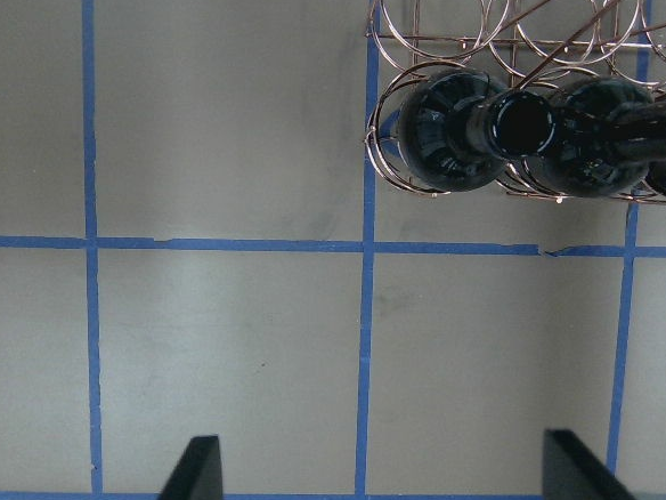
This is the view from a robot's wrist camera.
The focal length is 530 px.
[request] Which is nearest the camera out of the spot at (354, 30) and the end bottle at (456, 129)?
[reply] The end bottle at (456, 129), it seems.
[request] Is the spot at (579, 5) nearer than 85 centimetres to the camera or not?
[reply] yep
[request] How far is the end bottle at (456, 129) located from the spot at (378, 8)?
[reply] I'd say 22.9 centimetres.
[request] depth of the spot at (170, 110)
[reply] Roughly 45.6 centimetres.
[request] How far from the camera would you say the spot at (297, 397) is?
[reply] The spot at (297, 397) sits about 48.6 centimetres away.
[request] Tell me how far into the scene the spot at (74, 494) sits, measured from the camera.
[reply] 49.5 centimetres.
